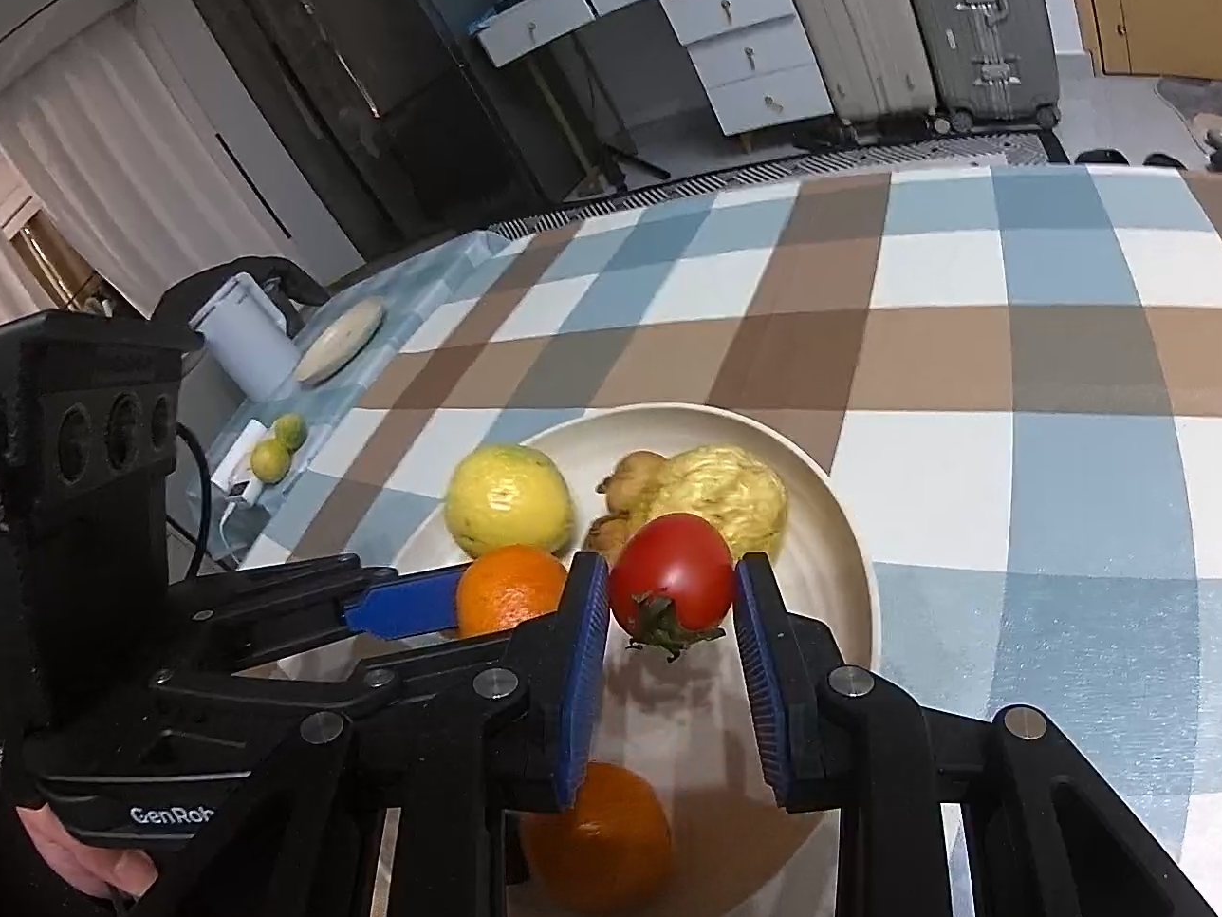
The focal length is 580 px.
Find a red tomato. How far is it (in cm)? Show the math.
Pixel: (672, 573)
Edge pixels: (643, 526), (700, 640)
Size in the image = √((700 − 643)² + (640 − 526)²) = 127 px
Physical size ≈ 2.8 cm
Distance = focal length × physical size / size in the image = 580 × 2.8 / 127 = 12.8 cm
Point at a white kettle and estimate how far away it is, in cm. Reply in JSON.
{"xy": [248, 334], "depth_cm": 89.1}
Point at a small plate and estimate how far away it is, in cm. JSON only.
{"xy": [340, 341], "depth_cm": 83.8}
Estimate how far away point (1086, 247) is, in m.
0.23
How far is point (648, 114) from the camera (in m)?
2.07
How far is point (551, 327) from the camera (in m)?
0.38
